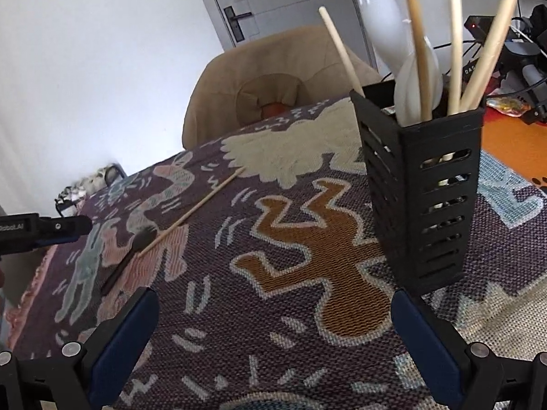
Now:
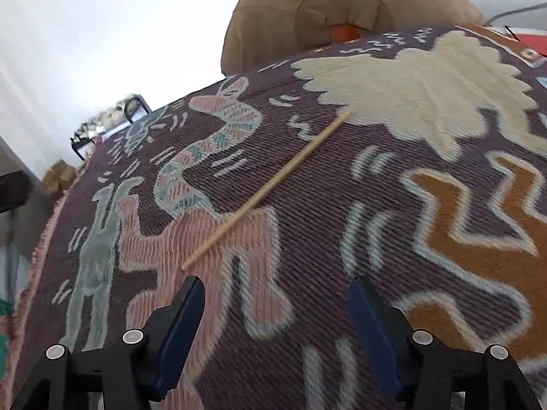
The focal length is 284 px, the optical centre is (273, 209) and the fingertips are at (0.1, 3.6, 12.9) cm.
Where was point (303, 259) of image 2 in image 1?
[196, 245]
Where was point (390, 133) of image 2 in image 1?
[260, 179]
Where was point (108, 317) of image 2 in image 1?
[92, 291]
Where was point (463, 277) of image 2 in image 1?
[273, 243]
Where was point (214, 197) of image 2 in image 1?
[160, 223]
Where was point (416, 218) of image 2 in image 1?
[255, 219]
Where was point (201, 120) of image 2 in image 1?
[159, 181]
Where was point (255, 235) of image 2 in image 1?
[176, 238]
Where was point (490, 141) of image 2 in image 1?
[319, 173]
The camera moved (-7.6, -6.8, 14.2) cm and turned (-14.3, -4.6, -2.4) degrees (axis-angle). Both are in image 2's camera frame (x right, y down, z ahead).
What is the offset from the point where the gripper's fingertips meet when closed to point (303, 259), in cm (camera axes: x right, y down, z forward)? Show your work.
Same point in image 1: (196, 245)
Lens distortion: small
Corrected for the turn = (196, 245) rotated by (14.3, 4.6, 2.4) degrees = (220, 171)
Disparity in y = 171 − 259 = -88 px
Pixels from centre = 171 − 209 = -38 px
Depth = (focal length × move down − pixels from centre × move ahead) ÷ disparity = (284 × (-6.8) − (-38) × 14.2) ÷ (-88) = (-1931.2 − (-539.6)) ÷ (-88) = -1391.6 ÷ (-88) = 15.8 cm
Right of the camera = (x − centre x) × depth ÷ focal length = (303 − 273) × 15.8 ÷ 284 = 1.7 cm
Down from the camera = (y − centre y) × depth ÷ focal length = (259 − 209) × 15.8 ÷ 284 = 2.8 cm
From the fingertips = (right, down, depth) − fingertips = (1.7, 2.8, 15.8) − (0.1, 3.6, 12.9) = (1.6, -0.8, 2.9) cm
Is that point where the fingertips would close? no
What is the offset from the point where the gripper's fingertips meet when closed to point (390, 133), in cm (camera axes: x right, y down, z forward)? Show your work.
Same point in image 1: (260, 179)
Lens distortion: too large to triangulate
Depth by eye ≈ 19.8 cm
Right of the camera ≈ 8.9 cm
Down from the camera ≈ -5.8 cm
From the fingertips = (right, down, depth) − fingertips = (8.9, -5.8, 19.8) − (0.1, 3.6, 12.9) = (8.8, -9.4, 6.9) cm
Is that point where the fingertips would close? no
